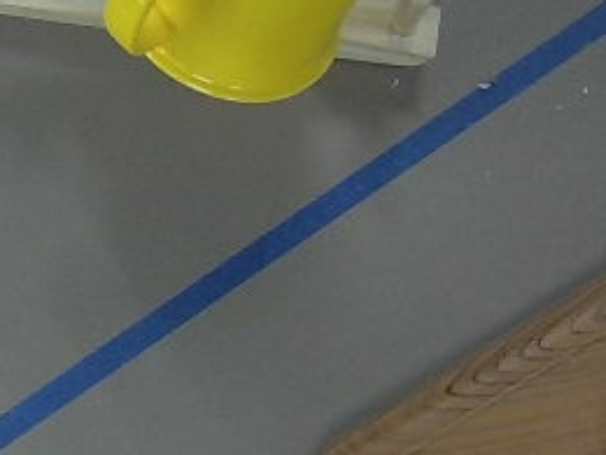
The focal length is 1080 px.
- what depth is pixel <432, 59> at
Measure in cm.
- 40.5 cm.
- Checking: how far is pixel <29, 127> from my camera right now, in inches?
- It's 15.3 in away.
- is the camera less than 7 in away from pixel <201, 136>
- Nope.
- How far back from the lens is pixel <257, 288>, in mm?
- It's about 391 mm away.
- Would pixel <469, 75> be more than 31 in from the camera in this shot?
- Nope.
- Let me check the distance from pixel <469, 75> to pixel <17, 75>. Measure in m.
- Estimated: 0.165 m.
